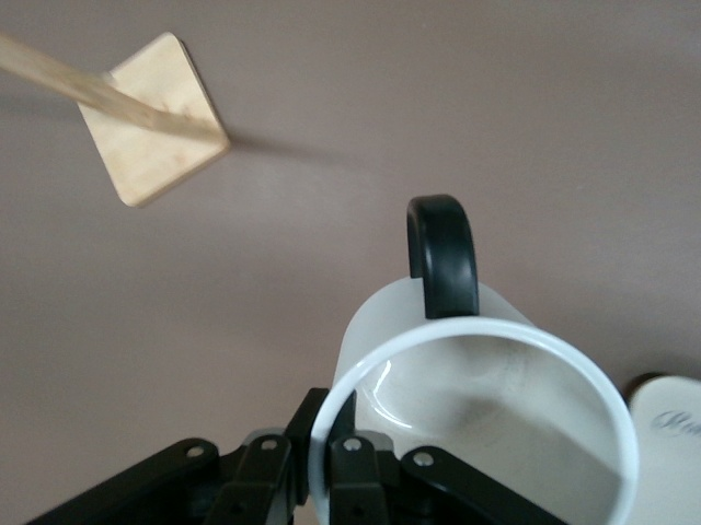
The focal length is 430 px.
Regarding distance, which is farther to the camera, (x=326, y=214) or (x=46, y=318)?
(x=46, y=318)

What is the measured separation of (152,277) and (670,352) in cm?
58.6

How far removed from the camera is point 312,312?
49.4 cm

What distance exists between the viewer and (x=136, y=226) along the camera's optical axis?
54.0cm

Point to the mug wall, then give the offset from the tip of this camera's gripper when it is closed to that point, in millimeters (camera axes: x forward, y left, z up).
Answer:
(472, 415), offset (20, -62, -2)

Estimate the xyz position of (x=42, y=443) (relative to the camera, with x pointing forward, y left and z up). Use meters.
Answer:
(0.587, 0.435, -0.246)

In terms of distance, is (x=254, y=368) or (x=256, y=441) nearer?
(x=256, y=441)

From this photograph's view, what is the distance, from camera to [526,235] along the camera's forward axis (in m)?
0.440

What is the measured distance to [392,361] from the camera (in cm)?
18.6

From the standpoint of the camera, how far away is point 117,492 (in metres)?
0.097

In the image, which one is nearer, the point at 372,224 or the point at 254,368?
the point at 372,224

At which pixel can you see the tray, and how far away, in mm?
(668, 438), 415 mm

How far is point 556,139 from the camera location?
1.409ft

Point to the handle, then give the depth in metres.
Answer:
(443, 255), 0.113 metres

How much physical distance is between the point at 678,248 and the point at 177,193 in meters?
0.552

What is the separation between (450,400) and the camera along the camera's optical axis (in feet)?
0.608

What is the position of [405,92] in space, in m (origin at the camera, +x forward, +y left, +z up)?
(0.460, -0.056, 0.190)

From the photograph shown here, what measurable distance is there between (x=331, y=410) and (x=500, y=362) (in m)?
0.091

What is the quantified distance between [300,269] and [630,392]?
14.59 inches

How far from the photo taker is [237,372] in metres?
0.518
